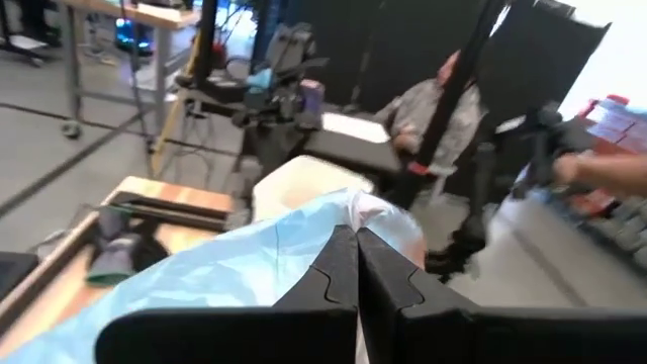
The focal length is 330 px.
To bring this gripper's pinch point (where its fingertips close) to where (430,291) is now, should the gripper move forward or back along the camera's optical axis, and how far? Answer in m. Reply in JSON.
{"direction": "back", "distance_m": 0.046}

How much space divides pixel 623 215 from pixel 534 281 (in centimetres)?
131.7

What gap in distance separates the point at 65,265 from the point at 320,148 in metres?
0.783

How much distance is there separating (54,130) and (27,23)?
1.538 meters

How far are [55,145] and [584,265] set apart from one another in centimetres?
415.3

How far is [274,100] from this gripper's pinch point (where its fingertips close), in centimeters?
54.3

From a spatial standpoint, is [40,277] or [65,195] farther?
[65,195]

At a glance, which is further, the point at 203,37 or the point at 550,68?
the point at 550,68

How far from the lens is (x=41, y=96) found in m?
2.665

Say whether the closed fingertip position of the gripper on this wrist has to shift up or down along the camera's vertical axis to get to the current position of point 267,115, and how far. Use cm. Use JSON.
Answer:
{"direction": "up", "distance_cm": 15.3}

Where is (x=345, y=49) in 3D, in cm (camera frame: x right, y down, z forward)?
(13.3, -96.4, 231.3)

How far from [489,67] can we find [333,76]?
1108 millimetres

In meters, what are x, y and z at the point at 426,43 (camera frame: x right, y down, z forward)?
(0.711, -1.009, 2.327)

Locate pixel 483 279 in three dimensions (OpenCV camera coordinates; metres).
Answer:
(1.055, 0.632, 2.184)

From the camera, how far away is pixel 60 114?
2.511 metres

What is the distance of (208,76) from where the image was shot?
1084 mm

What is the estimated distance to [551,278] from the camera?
7.826 ft

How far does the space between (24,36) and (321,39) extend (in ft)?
9.782

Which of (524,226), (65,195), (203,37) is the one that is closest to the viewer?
(203,37)

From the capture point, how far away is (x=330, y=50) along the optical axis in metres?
2.323

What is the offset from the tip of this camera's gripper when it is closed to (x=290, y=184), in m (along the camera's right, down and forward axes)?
(-0.084, -0.021, 0.572)

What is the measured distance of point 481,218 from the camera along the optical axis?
89.8cm

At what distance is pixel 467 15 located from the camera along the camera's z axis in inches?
88.30

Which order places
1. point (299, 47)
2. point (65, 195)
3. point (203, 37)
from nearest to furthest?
point (299, 47), point (203, 37), point (65, 195)

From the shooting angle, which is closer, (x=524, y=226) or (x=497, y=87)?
(x=497, y=87)

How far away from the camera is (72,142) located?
2.340 metres

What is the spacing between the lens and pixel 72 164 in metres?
2.147
